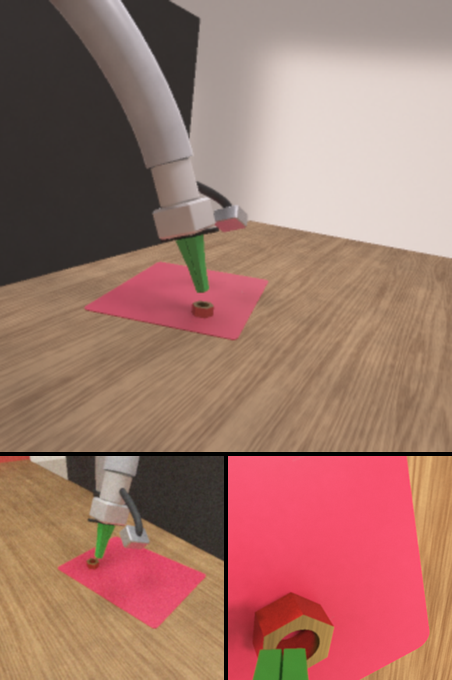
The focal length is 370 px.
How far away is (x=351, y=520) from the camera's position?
127mm

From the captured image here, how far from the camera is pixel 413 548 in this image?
147 mm

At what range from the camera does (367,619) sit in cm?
15.8

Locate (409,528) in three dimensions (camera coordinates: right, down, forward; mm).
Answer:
(26, -15, 140)

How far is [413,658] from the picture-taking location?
0.19 metres

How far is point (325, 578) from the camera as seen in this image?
5.35 inches

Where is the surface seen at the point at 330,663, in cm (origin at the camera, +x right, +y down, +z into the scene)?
(-0.4, 4.2, 16.4)

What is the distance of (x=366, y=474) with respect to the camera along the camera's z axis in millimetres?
120

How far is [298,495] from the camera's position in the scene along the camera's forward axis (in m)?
0.11

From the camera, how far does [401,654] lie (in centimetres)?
18.2

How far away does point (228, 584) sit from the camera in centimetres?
12.0
